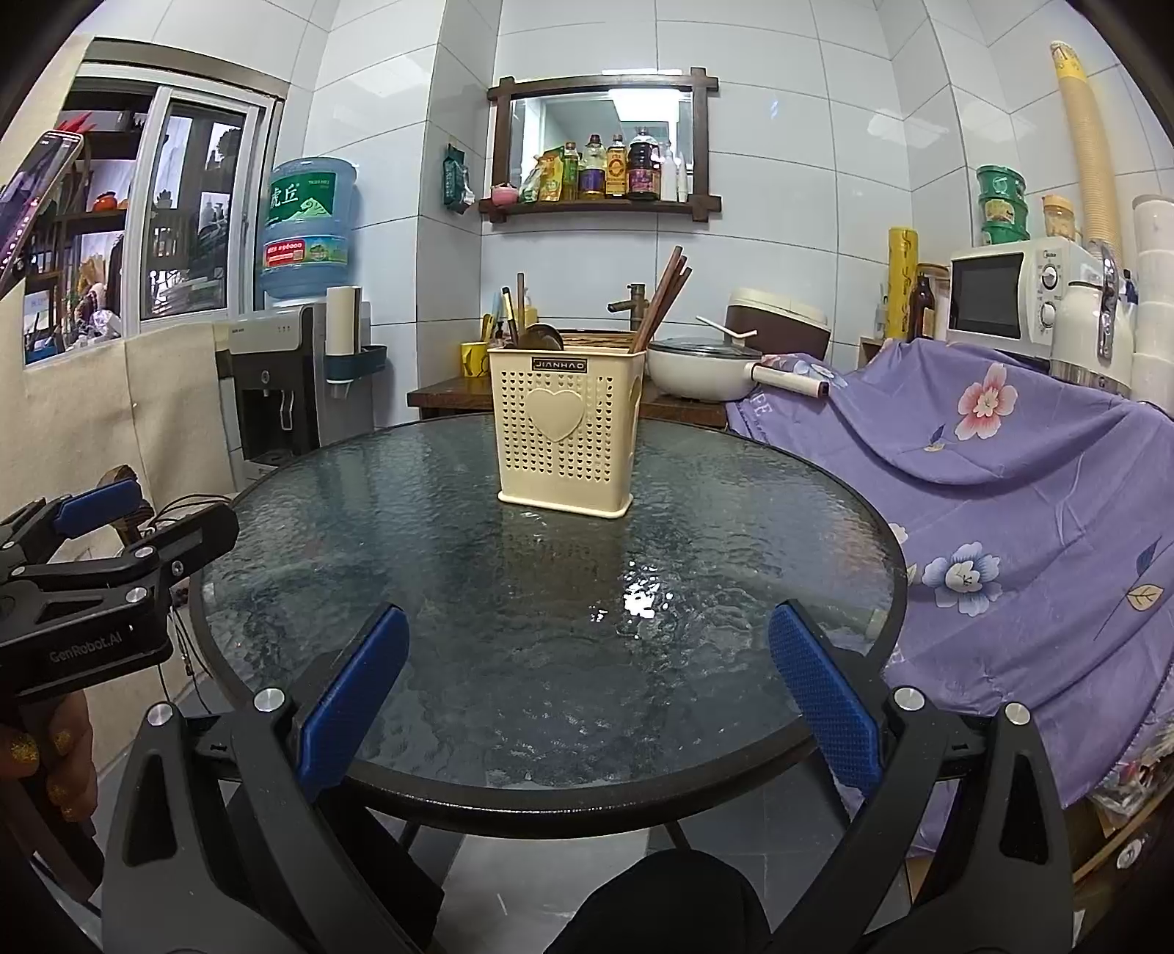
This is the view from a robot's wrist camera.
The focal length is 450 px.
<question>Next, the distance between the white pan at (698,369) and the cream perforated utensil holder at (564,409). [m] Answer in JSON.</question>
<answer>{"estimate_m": 0.634}</answer>
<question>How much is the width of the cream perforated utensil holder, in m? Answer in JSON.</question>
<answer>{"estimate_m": 0.136}</answer>
